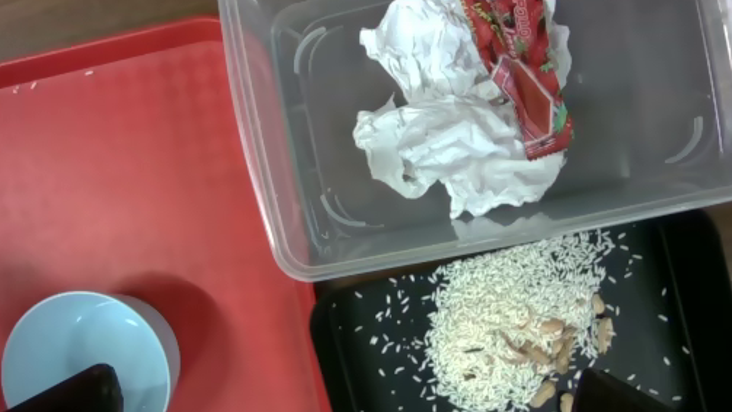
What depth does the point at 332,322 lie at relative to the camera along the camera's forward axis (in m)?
0.347

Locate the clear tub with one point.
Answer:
(278, 204)

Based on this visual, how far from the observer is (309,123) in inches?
13.63

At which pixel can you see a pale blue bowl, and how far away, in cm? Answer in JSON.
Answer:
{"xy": [48, 345], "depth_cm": 33.0}

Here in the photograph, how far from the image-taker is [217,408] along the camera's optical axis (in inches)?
13.83

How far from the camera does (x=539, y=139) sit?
29.6 centimetres

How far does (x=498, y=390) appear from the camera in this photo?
0.346 metres

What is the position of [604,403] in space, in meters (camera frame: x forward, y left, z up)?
(0.085, -0.043, -0.035)

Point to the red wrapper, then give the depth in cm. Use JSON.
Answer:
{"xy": [518, 56], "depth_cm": 31.3}

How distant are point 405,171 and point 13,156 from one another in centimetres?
30.0

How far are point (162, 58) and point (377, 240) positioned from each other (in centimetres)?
21.0

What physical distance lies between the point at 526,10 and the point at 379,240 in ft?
0.600

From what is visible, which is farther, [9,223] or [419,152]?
[9,223]

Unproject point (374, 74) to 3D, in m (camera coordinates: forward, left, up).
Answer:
(0.343, -0.006, 0.094)

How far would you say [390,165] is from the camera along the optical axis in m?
0.321

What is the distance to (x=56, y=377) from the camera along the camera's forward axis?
336mm

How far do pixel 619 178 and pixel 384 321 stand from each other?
197 mm

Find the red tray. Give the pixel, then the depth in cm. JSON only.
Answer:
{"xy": [31, 173], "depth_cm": 35.1}

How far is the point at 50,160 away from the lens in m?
0.350

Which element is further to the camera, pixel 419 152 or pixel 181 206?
pixel 181 206

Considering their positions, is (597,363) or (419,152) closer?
(419,152)
